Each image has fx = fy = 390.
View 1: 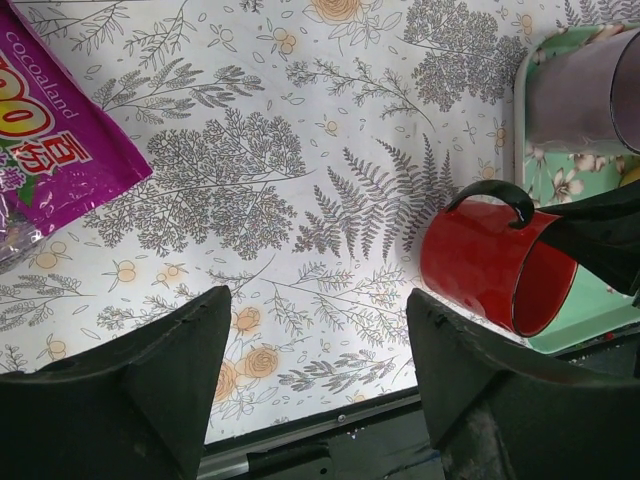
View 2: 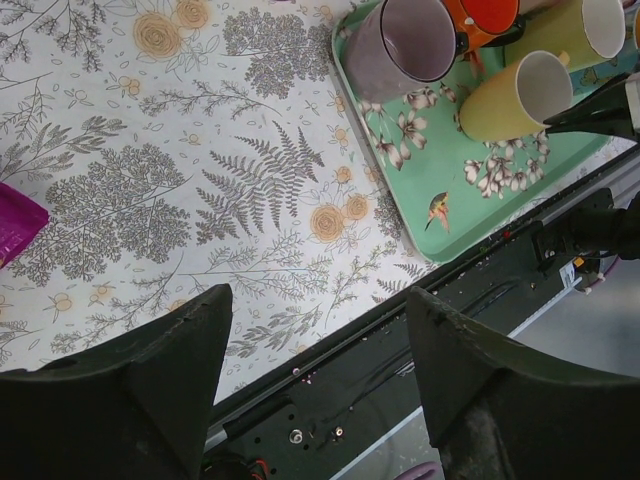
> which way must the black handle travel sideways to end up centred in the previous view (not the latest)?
left
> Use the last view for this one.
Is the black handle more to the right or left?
right
